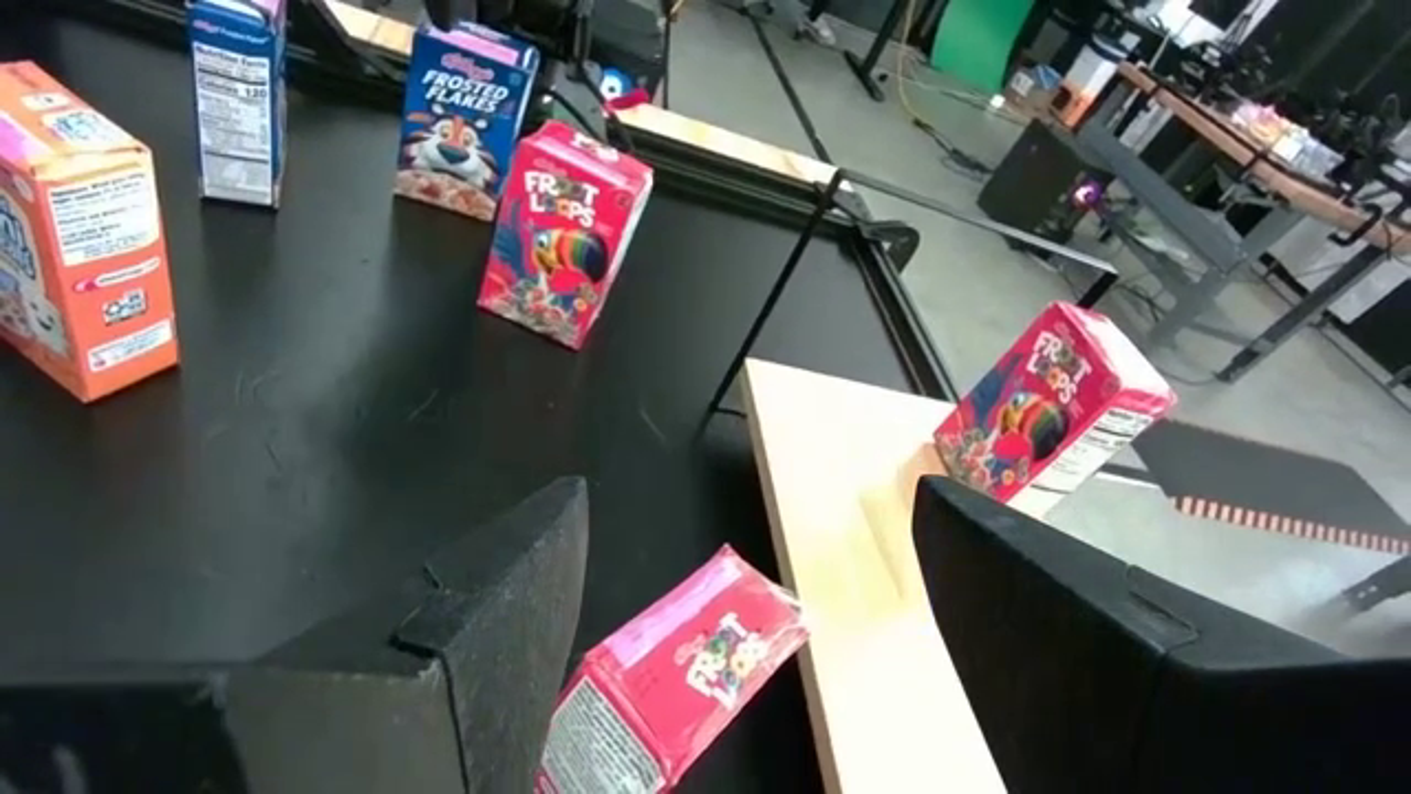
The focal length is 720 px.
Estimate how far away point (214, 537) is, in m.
0.30
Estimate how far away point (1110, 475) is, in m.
2.32
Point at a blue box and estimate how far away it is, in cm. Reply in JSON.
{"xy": [472, 69], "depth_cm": 46.2}
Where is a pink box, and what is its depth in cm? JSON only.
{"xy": [1074, 393], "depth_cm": 38.6}
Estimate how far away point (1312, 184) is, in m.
2.68
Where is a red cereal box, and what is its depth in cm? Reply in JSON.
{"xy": [673, 673], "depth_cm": 20.7}
